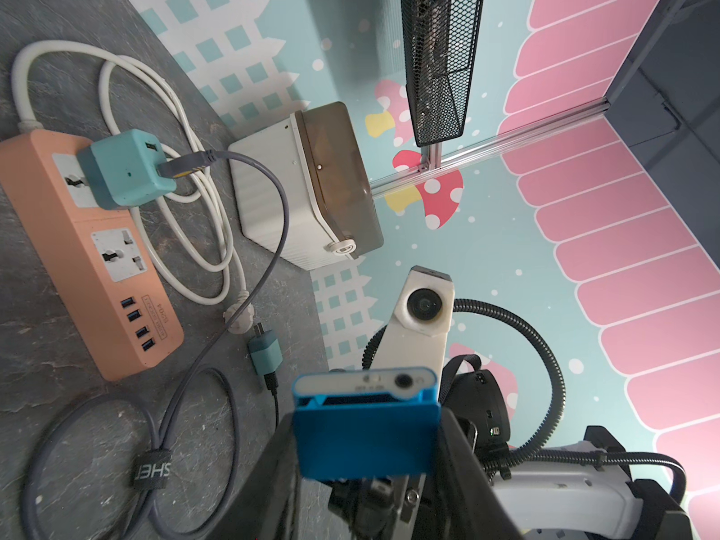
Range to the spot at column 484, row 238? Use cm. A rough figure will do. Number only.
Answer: 80
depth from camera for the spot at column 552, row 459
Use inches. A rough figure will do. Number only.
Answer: 11
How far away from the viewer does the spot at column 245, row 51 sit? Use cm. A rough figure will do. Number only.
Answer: 50
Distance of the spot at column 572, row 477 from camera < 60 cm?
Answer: Yes
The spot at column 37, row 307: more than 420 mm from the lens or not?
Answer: No
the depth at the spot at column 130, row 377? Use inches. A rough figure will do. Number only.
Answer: 9
